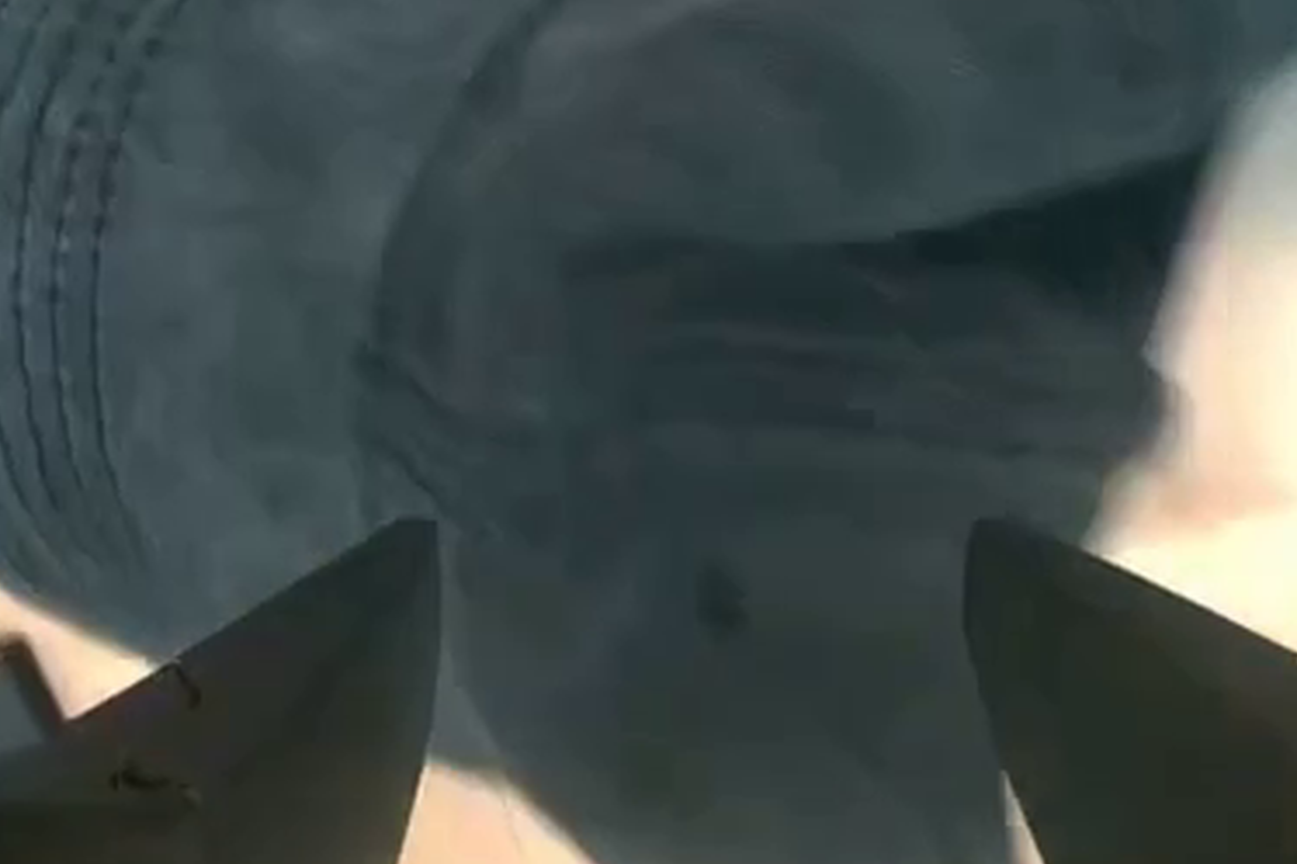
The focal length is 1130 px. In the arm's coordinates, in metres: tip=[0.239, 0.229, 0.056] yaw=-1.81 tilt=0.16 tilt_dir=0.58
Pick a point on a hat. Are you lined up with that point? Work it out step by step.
Hat: pixel (514, 144)
Spot straight below the gripper: (725, 427)
Gap right in the image ~ -0.027 m
Gap up in the image ~ 0.038 m
Image right, in the arm's axes = (cos(yaw), sin(yaw)) = (cos(-1.81), sin(-1.81)) = (-0.237, -0.972)
Image up, in the arm's axes = (-sin(yaw), cos(yaw)) = (0.972, -0.237)
Move = gap right * image right + gap up * image up = -0.027 * (-0.237, -0.972) + 0.038 * (0.972, -0.237) = (0.043, 0.017) m
Goal = tip + move = (0.239, 0.229) + (0.043, 0.017) = (0.282, 0.246) m
Length of the move = sqrt(0.043**2 + 0.017**2) = 0.046 m
Lined up (within 0.02 m)? 0.046 >= 0.02, so no
